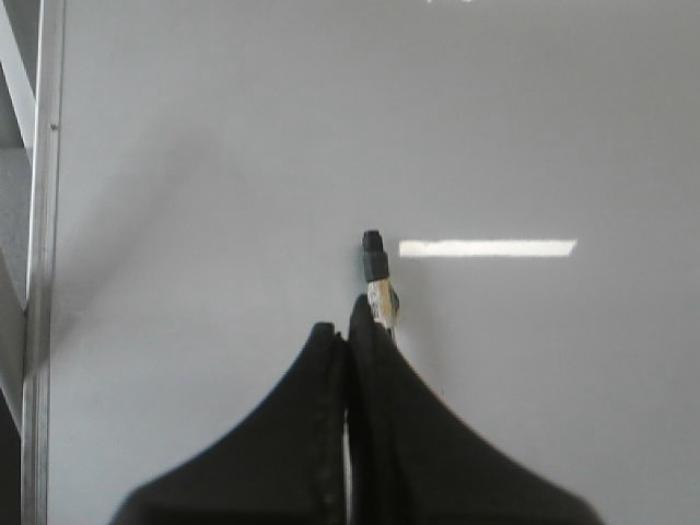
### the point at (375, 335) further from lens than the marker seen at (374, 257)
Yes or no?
No

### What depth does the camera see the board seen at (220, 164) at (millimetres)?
Approx. 460 millimetres

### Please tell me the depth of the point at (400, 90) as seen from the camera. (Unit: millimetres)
Approx. 458 millimetres

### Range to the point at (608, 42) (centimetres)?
Approx. 45.5 centimetres

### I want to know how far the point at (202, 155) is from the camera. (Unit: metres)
Approx. 0.461 metres

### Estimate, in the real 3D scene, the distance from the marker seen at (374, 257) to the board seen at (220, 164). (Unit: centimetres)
Approx. 15.7 centimetres

